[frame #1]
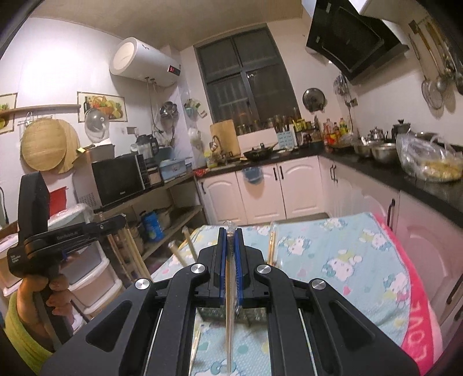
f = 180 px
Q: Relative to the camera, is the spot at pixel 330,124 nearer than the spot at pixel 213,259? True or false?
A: False.
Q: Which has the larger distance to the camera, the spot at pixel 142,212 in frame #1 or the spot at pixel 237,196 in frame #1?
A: The spot at pixel 237,196 in frame #1.
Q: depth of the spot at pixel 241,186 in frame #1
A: 5.8 feet.
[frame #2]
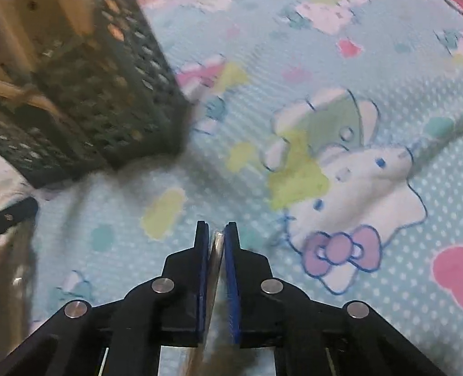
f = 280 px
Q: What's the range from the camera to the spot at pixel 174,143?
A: 0.6 feet.
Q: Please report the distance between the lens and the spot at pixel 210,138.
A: 0.6 feet.
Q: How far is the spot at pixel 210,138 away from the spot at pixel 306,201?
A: 0.3 feet.
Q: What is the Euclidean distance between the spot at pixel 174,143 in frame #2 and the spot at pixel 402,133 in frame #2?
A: 0.5 feet.
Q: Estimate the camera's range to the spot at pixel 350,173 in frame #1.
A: 2.7 feet.
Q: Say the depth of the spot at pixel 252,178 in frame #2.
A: 0.5 feet.
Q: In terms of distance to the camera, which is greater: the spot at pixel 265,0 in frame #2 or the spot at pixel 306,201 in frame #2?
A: The spot at pixel 265,0 in frame #2.
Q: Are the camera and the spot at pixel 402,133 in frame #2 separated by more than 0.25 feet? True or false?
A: True.
